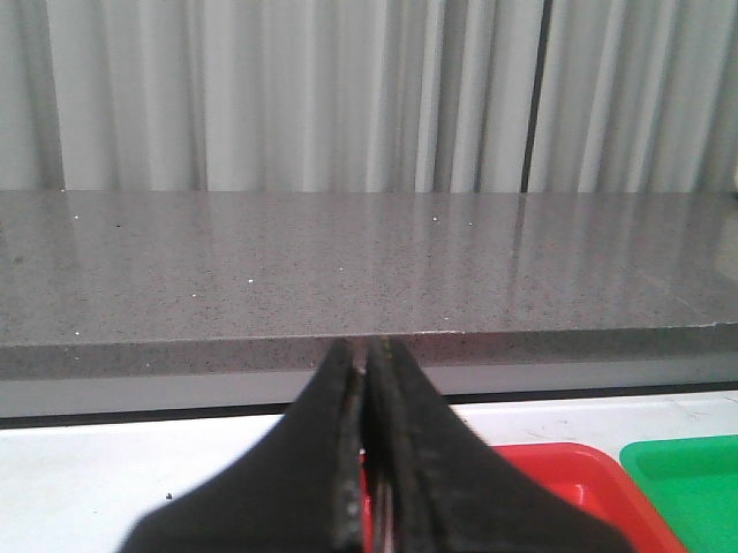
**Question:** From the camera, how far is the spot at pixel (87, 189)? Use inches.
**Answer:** 45.4 inches

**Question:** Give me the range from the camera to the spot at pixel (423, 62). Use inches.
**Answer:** 44.9 inches

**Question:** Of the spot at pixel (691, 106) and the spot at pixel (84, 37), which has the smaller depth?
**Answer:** The spot at pixel (84, 37)

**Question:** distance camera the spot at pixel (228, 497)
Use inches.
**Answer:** 2.5 inches

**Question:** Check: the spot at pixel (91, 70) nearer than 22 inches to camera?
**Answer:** No

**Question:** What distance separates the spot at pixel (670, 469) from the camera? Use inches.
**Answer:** 21.2 inches

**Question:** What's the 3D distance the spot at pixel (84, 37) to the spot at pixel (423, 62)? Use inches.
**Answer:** 25.3 inches

